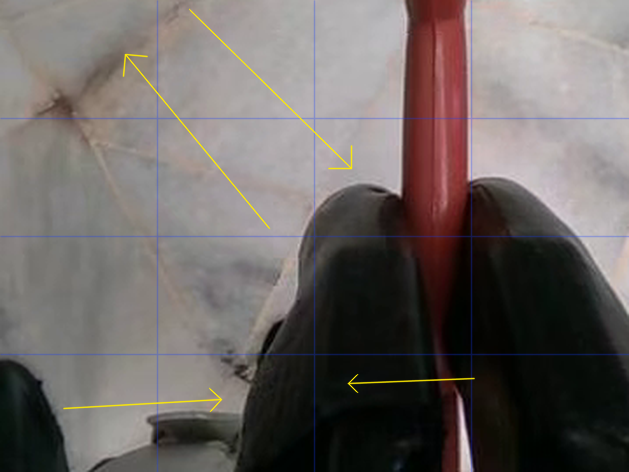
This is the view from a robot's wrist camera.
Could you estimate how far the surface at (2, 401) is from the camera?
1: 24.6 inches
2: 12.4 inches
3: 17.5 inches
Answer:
1
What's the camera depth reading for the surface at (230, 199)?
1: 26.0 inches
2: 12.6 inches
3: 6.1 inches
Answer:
1
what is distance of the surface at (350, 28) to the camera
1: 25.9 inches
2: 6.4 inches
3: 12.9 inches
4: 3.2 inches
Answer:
1
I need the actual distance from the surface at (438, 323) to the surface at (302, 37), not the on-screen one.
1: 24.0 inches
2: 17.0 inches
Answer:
1
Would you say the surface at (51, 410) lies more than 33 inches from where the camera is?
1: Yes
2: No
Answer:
2
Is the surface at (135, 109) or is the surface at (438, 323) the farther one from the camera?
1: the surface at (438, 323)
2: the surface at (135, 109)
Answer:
2
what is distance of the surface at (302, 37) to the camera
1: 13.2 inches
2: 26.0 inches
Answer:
2
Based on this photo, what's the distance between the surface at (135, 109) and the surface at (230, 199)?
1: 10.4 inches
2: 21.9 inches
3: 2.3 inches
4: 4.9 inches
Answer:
4
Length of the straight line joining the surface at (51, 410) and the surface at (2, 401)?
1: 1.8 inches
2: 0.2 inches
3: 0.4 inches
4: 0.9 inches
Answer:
1
